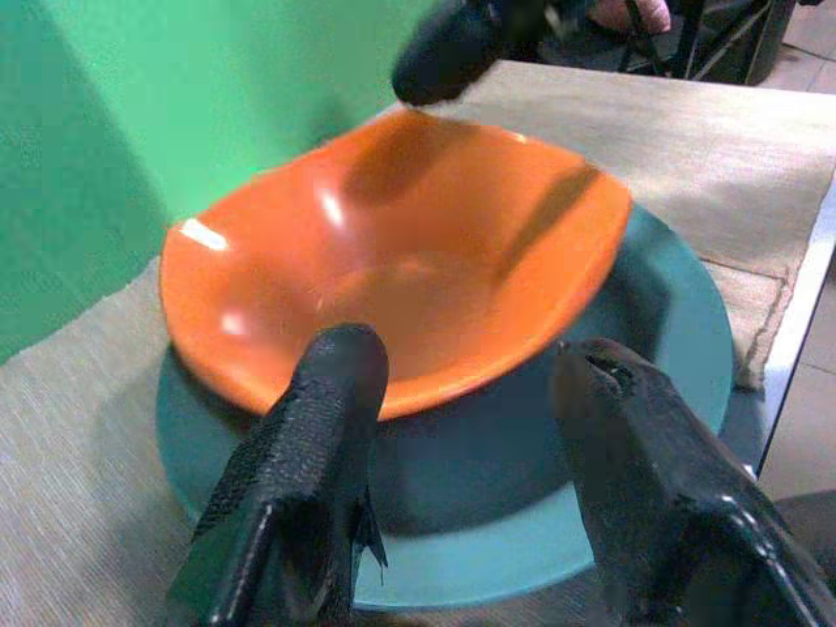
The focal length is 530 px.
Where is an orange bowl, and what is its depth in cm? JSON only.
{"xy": [463, 238], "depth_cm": 28.1}
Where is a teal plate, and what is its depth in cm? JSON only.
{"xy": [474, 495], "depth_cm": 18.8}
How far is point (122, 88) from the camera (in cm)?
29.4
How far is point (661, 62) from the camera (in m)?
1.054
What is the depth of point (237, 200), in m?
0.265
